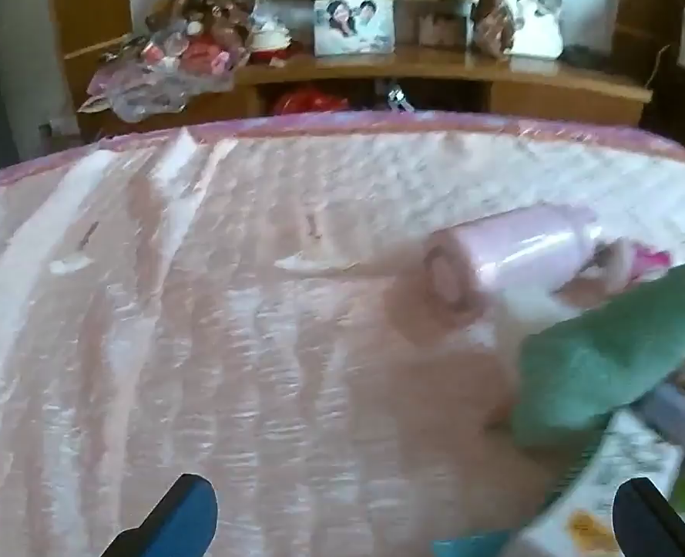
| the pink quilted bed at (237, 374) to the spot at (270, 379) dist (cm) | 2.4 |
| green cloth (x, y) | (607, 351) |
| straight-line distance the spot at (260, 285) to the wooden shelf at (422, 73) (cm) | 116.4 |
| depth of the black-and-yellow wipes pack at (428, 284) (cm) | No black-and-yellow wipes pack visible |
